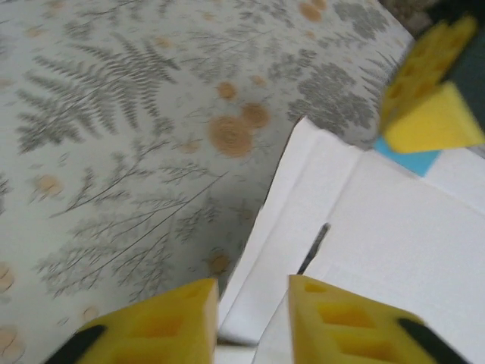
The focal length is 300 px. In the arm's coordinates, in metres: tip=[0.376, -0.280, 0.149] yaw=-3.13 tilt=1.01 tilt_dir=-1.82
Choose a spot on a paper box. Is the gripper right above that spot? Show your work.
Paper box: pixel (403, 246)
Spot straight below the gripper: (178, 321)
Offset right in the image ≈ 0.104 m
Offset up in the image ≈ 0.033 m
Image right, in the arm's axes = (cos(yaw), sin(yaw)) = (cos(-3.13), sin(-3.13)) = (-1.000, -0.012)
Image up, in the arm's axes = (-sin(yaw), cos(yaw)) = (0.012, -1.000)
Move = offset right · image right + offset up · image up = 0.104 · (-1.000, -0.012) + 0.033 · (0.012, -1.000) = (-0.104, -0.034) m
New position = tip + move = (0.376, -0.280) + (-0.104, -0.034) = (0.272, -0.314) m
Length of the move = √((-0.104)² + (-0.034)²) = 0.109 m
Lined up (within 0.02 m)? 0.109 ≥ 0.02, so no
